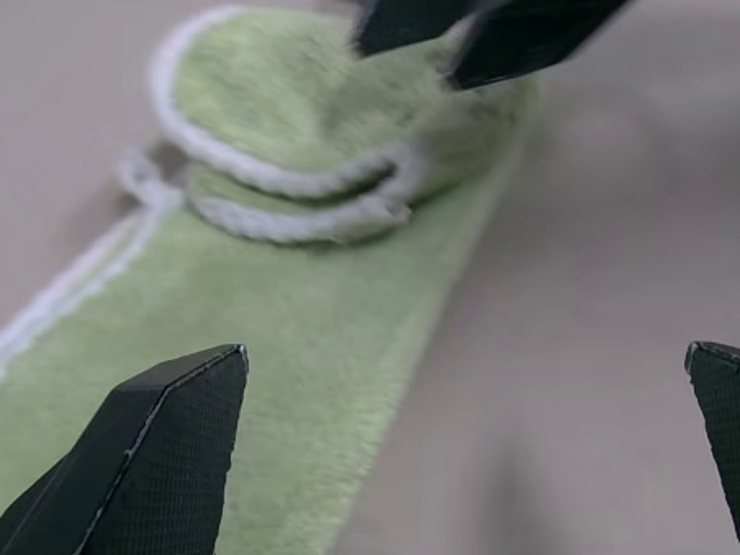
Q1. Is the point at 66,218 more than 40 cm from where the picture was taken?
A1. Nope.

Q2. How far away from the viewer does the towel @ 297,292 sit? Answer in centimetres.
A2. The towel @ 297,292 sits about 19 cm away.

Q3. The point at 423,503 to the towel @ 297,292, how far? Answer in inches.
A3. They're about 3 in apart.

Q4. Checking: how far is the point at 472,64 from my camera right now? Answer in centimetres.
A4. I'd estimate 17 cm.

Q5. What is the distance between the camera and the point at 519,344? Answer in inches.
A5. Looks like 7 in.

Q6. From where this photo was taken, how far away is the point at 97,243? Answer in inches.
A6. Close to 9 in.

